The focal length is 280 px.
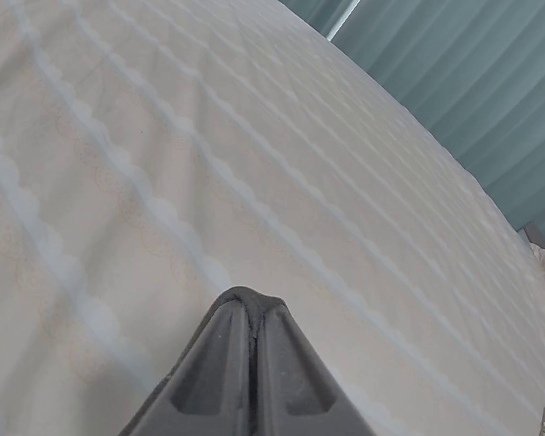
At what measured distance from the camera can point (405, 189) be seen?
17.86 inches

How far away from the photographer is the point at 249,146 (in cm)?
28.0

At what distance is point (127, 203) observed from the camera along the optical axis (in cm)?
17.4

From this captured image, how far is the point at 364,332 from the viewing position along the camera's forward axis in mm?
234

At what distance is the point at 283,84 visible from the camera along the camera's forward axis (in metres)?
0.416

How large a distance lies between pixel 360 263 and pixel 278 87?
0.930 ft

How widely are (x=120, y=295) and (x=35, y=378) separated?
2.51 inches

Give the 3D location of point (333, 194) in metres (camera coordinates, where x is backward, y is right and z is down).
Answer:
(-0.319, 0.070, -0.026)

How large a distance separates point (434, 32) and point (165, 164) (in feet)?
4.249

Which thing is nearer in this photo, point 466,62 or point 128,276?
point 128,276

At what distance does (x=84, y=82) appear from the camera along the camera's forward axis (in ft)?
0.646

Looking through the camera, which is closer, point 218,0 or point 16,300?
point 16,300

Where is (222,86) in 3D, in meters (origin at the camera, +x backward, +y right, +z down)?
(-0.314, -0.061, -0.161)

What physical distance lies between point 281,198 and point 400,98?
1.197 m

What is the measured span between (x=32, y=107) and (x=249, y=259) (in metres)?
0.207

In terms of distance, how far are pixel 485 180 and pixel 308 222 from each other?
4.504 feet

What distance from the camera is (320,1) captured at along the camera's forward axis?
104.4 centimetres

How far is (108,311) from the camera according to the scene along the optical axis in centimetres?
13.8

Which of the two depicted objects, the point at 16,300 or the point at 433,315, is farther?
the point at 433,315

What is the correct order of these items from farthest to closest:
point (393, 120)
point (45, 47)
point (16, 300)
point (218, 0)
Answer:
point (393, 120)
point (218, 0)
point (45, 47)
point (16, 300)

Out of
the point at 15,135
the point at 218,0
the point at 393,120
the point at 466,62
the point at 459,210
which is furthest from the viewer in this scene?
the point at 466,62

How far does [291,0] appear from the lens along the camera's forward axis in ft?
3.578

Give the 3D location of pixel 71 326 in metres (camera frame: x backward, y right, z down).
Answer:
(-0.122, -0.102, 0.061)
